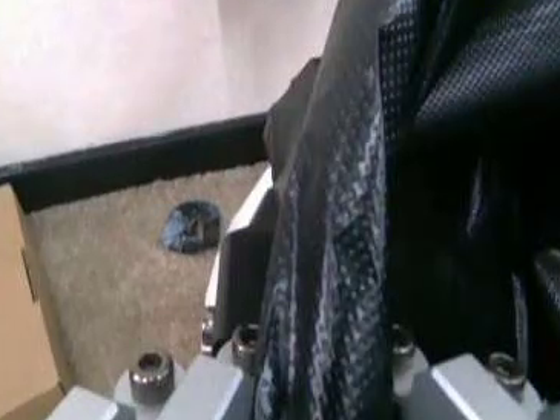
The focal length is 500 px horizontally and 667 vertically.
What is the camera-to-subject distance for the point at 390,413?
90 mm

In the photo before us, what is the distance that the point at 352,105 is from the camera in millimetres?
97

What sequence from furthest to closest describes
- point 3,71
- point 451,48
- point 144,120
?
point 144,120, point 3,71, point 451,48

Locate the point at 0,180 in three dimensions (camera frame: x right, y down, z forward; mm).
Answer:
(-291, -24, 499)

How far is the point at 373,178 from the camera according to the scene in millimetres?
93

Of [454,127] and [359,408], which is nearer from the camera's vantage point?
[359,408]

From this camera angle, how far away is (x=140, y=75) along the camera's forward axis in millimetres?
488

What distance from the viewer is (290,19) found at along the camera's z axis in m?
0.50

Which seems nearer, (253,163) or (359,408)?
(359,408)

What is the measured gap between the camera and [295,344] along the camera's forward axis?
3.56 inches

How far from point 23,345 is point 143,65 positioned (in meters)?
0.22

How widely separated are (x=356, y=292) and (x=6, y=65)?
1.474 ft

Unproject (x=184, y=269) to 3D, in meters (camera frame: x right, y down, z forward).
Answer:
(-0.098, 0.046, 0.509)

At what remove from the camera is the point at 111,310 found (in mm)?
481

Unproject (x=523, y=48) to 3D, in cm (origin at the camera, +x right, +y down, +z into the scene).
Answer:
(5.2, -2.6, 10.8)

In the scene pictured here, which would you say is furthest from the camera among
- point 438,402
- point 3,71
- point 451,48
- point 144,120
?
point 144,120

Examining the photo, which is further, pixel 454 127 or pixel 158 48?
pixel 158 48

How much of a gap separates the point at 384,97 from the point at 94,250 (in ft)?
1.55

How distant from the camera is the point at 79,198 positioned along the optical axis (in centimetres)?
54.2

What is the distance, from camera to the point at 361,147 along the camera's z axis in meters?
0.09

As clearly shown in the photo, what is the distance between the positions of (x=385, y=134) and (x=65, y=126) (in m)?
0.47

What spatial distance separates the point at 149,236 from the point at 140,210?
0.03 m

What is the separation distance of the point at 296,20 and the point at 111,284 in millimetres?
276
